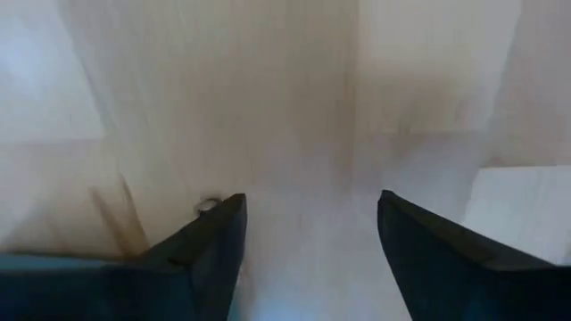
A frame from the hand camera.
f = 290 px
Of the two, the surface at <540, 247> and the surface at <364, 300>, which one is farther back?
the surface at <364, 300>
From where the camera is, is the surface at <200, 110> the more distant one compared to the surface at <482, 245>? Write 1 for yes and 0 for no.
1
Depth reading at the surface at <262, 53>? Give it in millimetres.
108 mm
Let me know the depth of the surface at <136, 25>. Give it in millimetres.
108 mm
Can you estimate how far the surface at <35, 99> is from the surface at <200, 110>? Give it in millimetres.
76 mm
How far into the scene is the surface at <35, 99>, counting from the camera? Give it in millimetres.
127 mm
Measure the straight-line distance from the surface at <540, 247> to the surface at <482, 245>. Give it in millimetres.
111 mm
